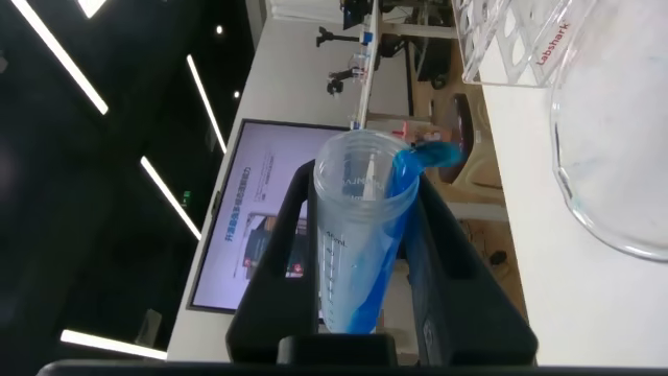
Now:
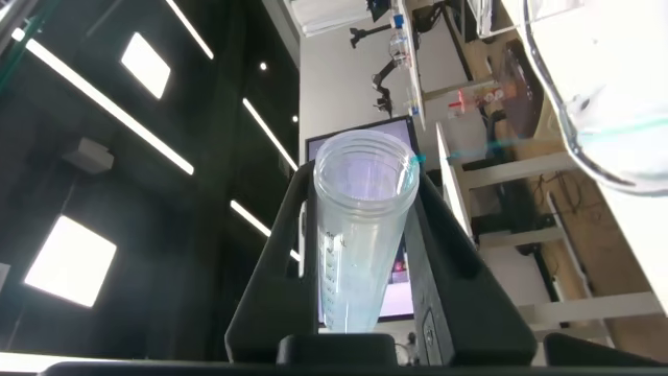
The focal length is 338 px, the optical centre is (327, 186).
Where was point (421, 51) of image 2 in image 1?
[377, 73]
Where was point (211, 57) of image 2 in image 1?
[165, 1]
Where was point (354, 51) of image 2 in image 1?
[317, 50]
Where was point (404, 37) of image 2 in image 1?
[367, 54]
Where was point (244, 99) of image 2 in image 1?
[189, 56]
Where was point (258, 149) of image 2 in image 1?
[188, 112]
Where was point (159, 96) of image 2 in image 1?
[89, 15]
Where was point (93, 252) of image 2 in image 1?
out of view
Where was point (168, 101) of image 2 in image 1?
[99, 24]
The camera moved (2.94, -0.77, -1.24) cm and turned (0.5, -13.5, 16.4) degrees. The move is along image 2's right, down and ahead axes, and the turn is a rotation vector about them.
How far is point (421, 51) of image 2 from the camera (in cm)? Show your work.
In image 1: (377, 73)
Lens distortion: small
Without the rotation = (377, 73) rotated by (-0.5, 13.5, -16.4) degrees = (425, 49)
Shift in x = 425 - 421 = 4 px, too small to triangulate
Estimated depth ~ 421.2 cm
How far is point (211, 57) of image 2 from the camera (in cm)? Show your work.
In image 1: (165, 1)
Lens distortion: small
Without the rotation = (165, 1) rotated by (-0.5, 13.5, -16.4) degrees = (215, 59)
Shift in x = 215 - 211 = 4 px, too small to triangulate
Estimated depth ~ 507.0 cm
